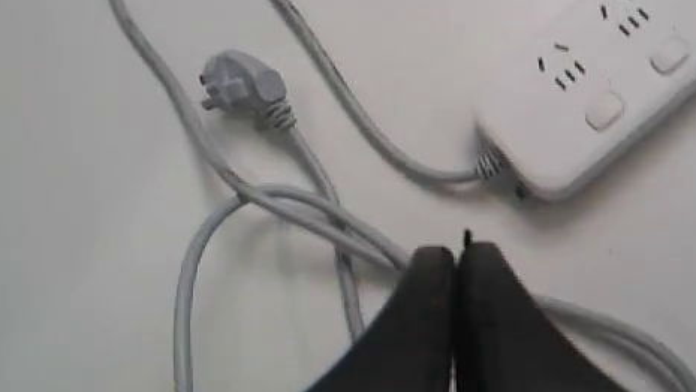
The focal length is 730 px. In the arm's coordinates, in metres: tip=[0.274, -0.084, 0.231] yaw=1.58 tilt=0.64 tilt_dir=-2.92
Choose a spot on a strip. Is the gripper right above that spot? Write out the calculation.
Strip: at (693, 0)
Spot straight below the gripper: (533, 330)
Error right in the picture ≈ 0.085 m
Error up in the picture ≈ 0.158 m
Picture right, in the arm's axes = (cos(yaw), sin(yaw)) = (cos(1.58), sin(1.58)) = (-0.009, 1.000)
Picture up, in the arm's axes = (-sin(yaw), cos(yaw)) = (-1.000, -0.009)
Move = error right × picture right + error up × picture up = 0.085 × (-0.009, 1.000) + 0.158 × (-1.000, -0.009) = (-0.159, 0.084) m
Goal = tip + move = (0.274, -0.084) + (-0.159, 0.084) = (0.115, 0.000) m
Distance to move = √((-0.159)² + 0.084²) = 0.180 m
Lined up (within 0.02 m)? 0.180 ≥ 0.02, so no
